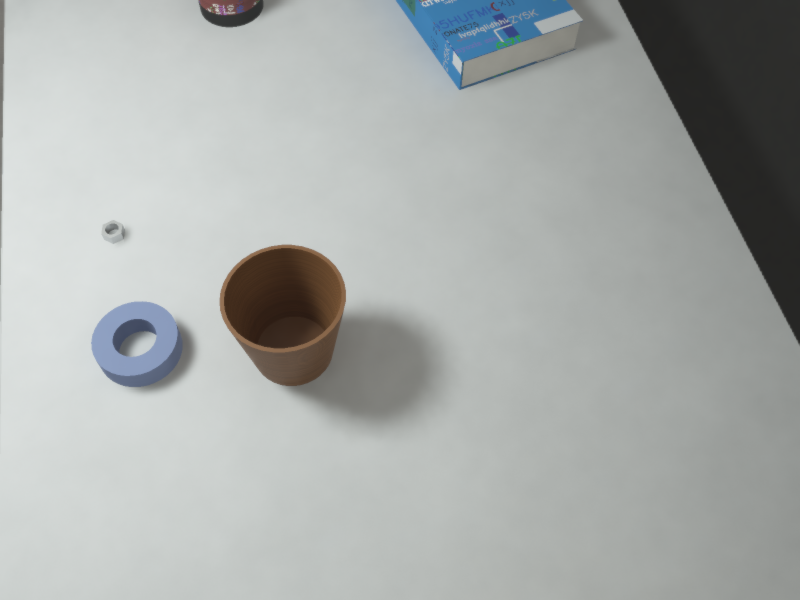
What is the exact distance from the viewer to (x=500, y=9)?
2.638ft

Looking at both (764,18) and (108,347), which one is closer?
(108,347)

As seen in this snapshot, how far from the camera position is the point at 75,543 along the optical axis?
57.7cm

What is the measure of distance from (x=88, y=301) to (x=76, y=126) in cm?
18.7

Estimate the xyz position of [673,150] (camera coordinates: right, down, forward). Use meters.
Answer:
(0.242, -0.132, 0.764)

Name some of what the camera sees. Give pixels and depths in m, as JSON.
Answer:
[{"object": "cup", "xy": [285, 311], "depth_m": 0.660}, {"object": "nut", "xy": [111, 227], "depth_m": 0.707}]

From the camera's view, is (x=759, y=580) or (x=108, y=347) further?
(x=108, y=347)

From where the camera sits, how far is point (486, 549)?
579 millimetres

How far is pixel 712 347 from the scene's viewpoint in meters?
0.662

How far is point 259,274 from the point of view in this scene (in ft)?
2.034

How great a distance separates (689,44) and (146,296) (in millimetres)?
681

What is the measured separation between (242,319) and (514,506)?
23.3cm

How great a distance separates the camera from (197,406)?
630 mm

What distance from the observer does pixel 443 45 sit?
0.793 metres

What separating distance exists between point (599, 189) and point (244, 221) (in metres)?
0.303

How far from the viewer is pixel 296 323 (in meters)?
0.663

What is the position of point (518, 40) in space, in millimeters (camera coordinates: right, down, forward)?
(108, -236, 783)

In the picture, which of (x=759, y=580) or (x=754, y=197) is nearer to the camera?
(x=759, y=580)
